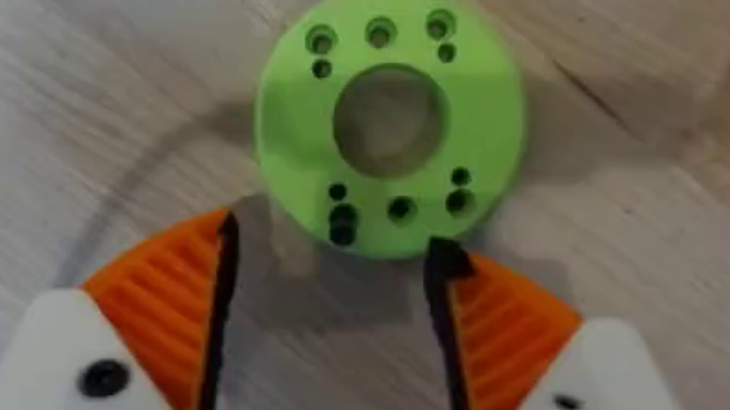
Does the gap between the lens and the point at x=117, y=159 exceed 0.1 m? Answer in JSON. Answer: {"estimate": true}
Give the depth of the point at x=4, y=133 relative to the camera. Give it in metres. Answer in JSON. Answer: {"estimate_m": 0.229}
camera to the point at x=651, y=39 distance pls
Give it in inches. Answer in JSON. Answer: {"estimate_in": 9.4}
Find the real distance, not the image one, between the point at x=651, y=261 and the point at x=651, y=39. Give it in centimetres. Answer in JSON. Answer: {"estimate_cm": 7.7}
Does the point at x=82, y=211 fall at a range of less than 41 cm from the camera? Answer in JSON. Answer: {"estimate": true}
